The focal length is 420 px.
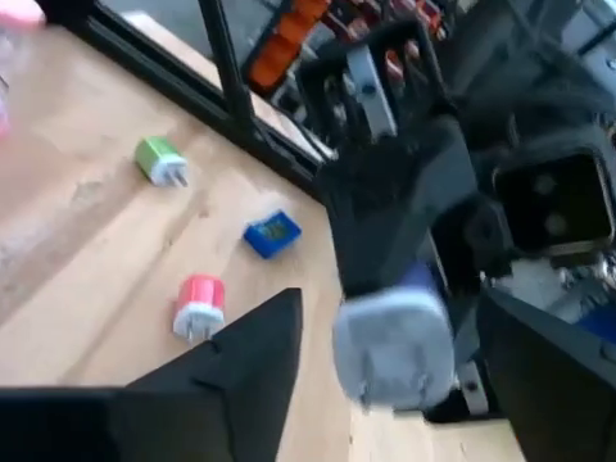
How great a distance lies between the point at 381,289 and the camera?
0.342 ft

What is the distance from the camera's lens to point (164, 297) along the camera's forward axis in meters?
0.314

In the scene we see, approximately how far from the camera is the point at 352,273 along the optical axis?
11.0 centimetres

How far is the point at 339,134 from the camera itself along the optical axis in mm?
185

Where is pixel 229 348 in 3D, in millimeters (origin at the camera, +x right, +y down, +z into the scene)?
(-13, 20, 74)

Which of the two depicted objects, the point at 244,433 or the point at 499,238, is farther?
the point at 499,238

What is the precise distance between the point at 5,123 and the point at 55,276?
0.480 ft

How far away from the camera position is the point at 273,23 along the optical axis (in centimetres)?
204.1

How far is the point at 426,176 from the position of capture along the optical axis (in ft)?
0.454

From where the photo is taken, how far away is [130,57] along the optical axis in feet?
1.623

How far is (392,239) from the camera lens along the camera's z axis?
0.116 meters

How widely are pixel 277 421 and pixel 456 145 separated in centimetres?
10.6

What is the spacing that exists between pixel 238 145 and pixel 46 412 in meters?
0.507

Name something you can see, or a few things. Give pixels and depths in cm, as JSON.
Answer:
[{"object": "block", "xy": [388, 345], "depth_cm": 10.3}]

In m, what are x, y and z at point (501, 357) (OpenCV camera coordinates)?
(0.043, 0.028, 0.089)

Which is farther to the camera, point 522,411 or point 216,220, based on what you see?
point 216,220

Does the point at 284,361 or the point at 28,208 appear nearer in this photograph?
the point at 284,361

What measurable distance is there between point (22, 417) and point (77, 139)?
387 millimetres
